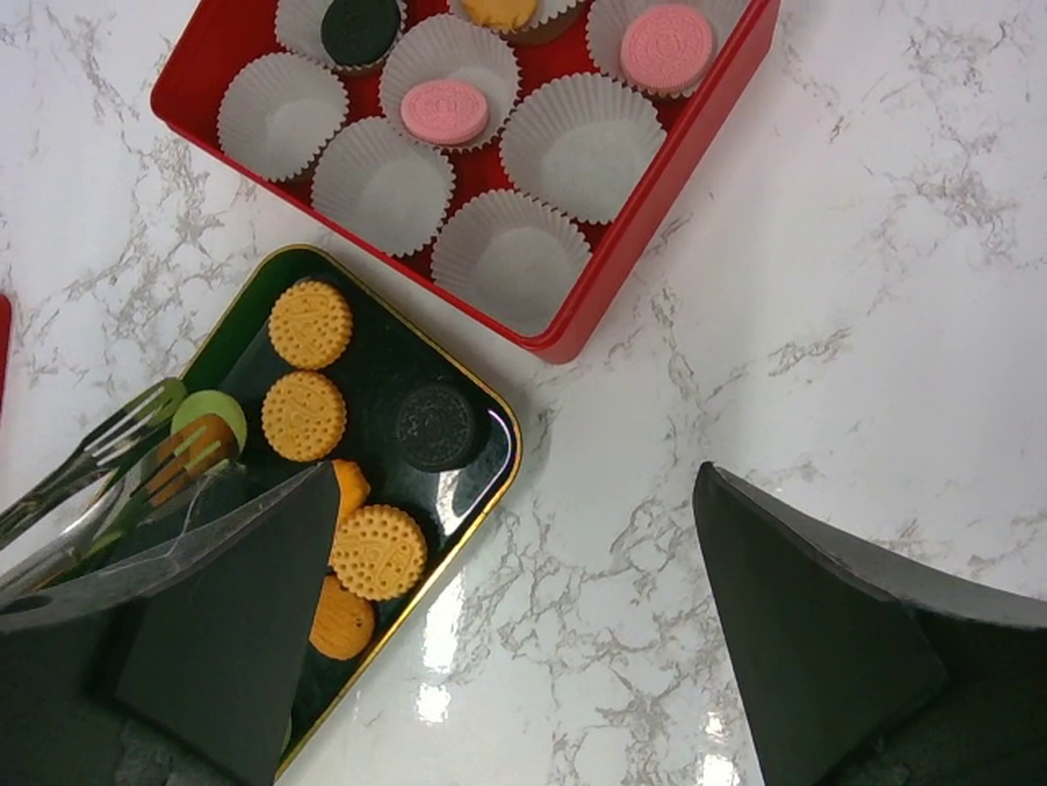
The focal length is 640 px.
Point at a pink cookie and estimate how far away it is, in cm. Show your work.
Position in the image: (442, 110)
Endpoints: (401, 112), (488, 112)
Apparent size = 488 − 401 = 87 px
Physical size ≈ 4.5 cm
Depth = focal length × physical size ÷ apparent size = 640 × 4.5 ÷ 87 = 33.1 cm
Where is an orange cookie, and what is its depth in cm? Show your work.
Position in the image: (380, 544)
Endpoints: (378, 506), (378, 600)
Apparent size = 600 − 506 = 94 px
Physical size ≈ 4.8 cm
Depth = focal length × physical size ÷ apparent size = 640 × 4.8 ÷ 94 = 32.7 cm
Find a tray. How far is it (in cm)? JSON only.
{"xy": [226, 33], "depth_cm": 33.3}
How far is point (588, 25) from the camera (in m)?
0.303
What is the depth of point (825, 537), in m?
0.098
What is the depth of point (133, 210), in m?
0.396
